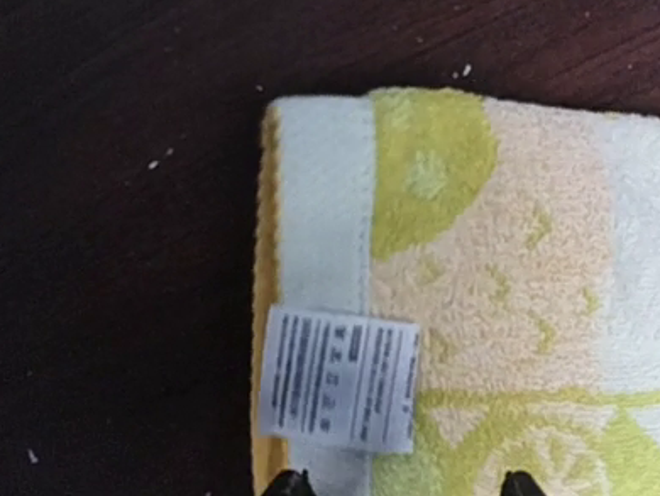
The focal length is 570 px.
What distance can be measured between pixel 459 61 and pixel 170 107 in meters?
0.078

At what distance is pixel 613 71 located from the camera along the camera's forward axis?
14.2 cm

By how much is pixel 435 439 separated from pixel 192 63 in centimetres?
11.3

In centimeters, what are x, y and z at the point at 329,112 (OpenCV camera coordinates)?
(0.0, -3.1, 12.8)

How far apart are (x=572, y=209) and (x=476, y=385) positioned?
48 millimetres

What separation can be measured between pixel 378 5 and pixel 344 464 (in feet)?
0.384

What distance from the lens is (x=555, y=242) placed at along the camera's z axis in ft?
0.420

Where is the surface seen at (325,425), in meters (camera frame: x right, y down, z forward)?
(-0.001, 0.040, 0.124)

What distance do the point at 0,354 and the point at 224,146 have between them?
87mm

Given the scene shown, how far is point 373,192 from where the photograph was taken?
0.127m

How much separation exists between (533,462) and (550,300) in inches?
1.61

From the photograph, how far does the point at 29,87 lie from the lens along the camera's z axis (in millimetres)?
146

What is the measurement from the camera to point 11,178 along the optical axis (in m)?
0.145

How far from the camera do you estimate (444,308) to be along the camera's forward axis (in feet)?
0.416

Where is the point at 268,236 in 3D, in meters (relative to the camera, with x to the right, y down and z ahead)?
(-0.014, -0.003, 0.128)

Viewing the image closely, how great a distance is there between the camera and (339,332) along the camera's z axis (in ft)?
0.410

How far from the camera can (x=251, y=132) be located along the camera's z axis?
5.64 inches

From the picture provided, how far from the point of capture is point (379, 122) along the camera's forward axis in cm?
12.7
